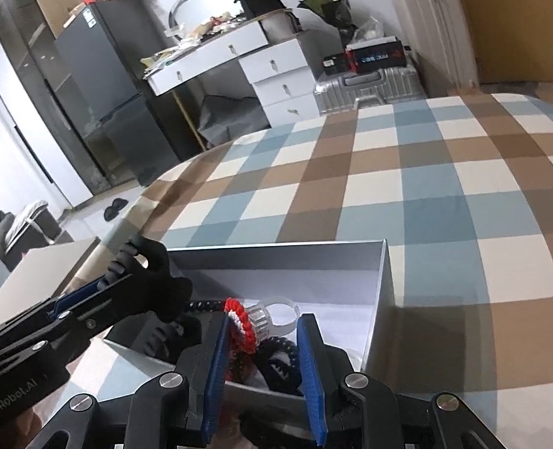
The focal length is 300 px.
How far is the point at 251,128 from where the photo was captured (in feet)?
5.69

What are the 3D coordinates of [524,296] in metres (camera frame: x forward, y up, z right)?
(0.152, -0.045, 0.171)

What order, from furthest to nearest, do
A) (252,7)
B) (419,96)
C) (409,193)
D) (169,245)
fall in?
(252,7), (419,96), (169,245), (409,193)

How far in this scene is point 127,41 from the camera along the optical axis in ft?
5.09

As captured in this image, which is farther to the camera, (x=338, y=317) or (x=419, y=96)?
(x=419, y=96)

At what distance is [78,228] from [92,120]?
37.69 inches

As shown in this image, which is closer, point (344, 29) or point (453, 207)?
point (453, 207)

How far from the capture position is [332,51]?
163.2 centimetres

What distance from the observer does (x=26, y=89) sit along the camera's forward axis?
6.072 ft

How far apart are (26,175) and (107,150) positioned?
1252 mm

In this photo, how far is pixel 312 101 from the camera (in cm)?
149.6

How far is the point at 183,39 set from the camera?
58.42 inches

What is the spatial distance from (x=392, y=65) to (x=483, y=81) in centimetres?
92.9

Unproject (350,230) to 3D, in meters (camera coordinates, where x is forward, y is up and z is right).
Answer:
(0.276, -0.005, 0.069)

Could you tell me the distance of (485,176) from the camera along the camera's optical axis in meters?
0.26

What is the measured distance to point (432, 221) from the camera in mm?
243

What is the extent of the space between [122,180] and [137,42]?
1199mm
